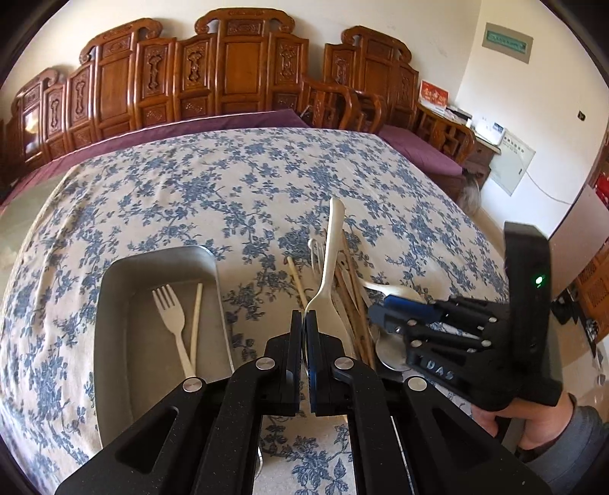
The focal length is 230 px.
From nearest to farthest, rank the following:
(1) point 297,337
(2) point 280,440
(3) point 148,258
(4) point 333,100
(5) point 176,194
(1) point 297,337
(2) point 280,440
(3) point 148,258
(5) point 176,194
(4) point 333,100

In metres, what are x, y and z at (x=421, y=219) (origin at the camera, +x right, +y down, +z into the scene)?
(0.217, -0.073, 0.392)

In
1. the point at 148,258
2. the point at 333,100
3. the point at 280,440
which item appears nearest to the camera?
the point at 280,440

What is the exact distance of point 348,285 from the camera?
27.1cm

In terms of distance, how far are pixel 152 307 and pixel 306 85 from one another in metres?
1.230

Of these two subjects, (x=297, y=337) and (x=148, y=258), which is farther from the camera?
(x=148, y=258)

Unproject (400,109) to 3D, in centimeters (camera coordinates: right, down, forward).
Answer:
(64.6, -100.1, 123.6)

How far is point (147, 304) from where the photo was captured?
0.210 m

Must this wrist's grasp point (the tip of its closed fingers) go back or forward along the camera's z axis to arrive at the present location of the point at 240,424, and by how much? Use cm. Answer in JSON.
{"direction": "back", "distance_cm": 7.9}

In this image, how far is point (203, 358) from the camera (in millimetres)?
190

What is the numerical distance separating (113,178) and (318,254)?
1.501 ft

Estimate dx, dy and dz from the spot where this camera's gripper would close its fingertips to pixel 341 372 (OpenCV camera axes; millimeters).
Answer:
(13, 5, -55)

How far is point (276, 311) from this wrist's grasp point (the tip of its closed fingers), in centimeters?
11.2

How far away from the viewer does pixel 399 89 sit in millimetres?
1147

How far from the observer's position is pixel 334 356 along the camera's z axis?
0.284ft

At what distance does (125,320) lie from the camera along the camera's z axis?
0.189 metres

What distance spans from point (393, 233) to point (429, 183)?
28.9 cm

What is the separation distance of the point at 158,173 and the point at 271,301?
1.180ft

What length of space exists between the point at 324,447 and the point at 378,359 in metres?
0.103

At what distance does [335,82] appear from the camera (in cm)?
105.5

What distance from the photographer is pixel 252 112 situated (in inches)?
40.51

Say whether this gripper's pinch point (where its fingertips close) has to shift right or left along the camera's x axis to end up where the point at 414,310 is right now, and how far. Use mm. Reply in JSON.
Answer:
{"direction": "right", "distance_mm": 98}

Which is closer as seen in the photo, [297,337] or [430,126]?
[297,337]

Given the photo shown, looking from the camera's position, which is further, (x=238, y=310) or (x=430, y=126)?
(x=430, y=126)

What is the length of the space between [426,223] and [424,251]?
0.084 metres

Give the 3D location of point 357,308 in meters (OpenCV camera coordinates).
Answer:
(0.059, 0.055, 0.251)

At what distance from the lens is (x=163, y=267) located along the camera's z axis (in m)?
0.208
